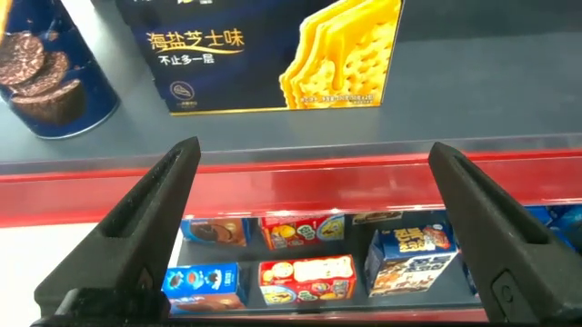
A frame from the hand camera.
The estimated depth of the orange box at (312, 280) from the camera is 45.2 centimeters.
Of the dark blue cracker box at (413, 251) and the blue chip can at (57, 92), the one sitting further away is the dark blue cracker box.
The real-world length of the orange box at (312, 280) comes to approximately 14.7 centimeters.
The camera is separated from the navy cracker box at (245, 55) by 18.4 centimeters.
